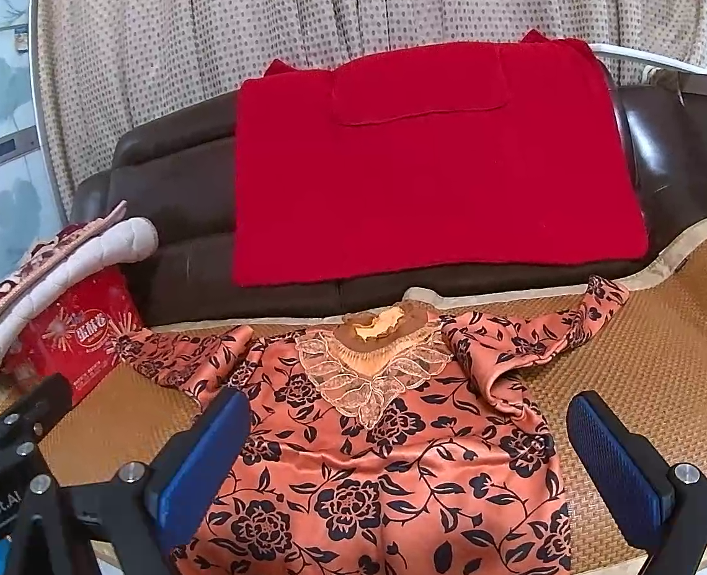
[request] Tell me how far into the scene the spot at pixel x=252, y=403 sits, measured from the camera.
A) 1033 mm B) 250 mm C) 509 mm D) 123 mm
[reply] C) 509 mm
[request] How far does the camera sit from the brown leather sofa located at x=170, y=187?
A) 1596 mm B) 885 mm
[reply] B) 885 mm
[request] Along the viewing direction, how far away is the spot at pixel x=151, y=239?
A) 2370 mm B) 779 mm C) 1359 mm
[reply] B) 779 mm
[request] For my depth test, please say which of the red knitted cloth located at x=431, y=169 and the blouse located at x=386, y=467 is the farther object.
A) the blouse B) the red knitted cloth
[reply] B) the red knitted cloth
